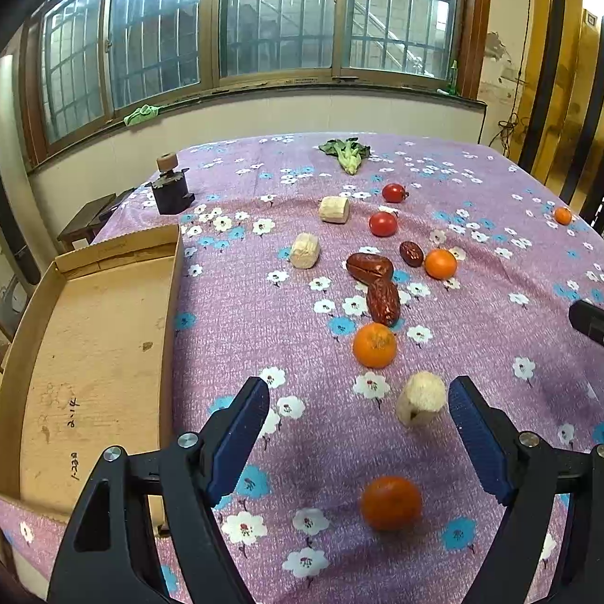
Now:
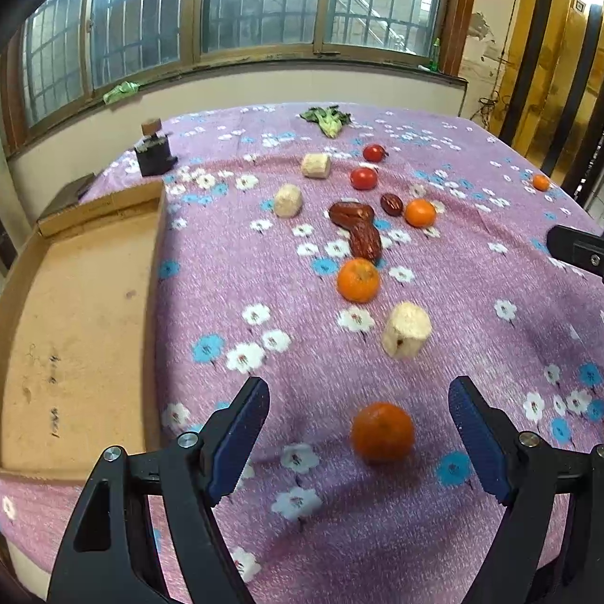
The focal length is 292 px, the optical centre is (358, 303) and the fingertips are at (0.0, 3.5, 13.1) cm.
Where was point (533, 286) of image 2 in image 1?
[553, 341]
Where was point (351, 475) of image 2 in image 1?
[359, 540]
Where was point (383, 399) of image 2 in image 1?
[394, 468]
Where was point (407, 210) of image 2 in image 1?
[427, 261]
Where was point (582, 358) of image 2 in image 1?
[597, 418]
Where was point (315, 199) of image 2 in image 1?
[333, 246]
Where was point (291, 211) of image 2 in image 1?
[308, 263]
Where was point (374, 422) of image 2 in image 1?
[383, 494]
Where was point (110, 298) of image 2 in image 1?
[126, 347]
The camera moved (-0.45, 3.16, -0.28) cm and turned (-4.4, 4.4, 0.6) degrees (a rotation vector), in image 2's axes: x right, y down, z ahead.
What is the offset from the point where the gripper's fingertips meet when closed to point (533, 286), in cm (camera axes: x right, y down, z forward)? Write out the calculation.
In image 1: (553, 341)
Lens distortion: too large to triangulate
Depth by eye ≈ 25.6 cm
Right of the camera ≈ 17.6 cm
Down from the camera ≈ -1.7 cm
From the fingertips = (right, down, depth) − fingertips = (17.6, -1.7, 25.6) − (0.0, 3.5, 13.1) = (17.6, -5.2, 12.5) cm
Between the fingers? no
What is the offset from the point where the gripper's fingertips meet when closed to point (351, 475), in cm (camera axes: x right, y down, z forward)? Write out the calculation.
In image 1: (359, 540)
Lens distortion: too large to triangulate
Depth by eye ≈ 14.0 cm
Right of the camera ≈ -0.4 cm
Down from the camera ≈ 9.4 cm
From the fingertips = (right, down, depth) − fingertips = (-0.4, 9.4, 14.0) − (0.0, 3.5, 13.1) = (-0.4, 5.9, 0.9) cm
Between the fingers? no
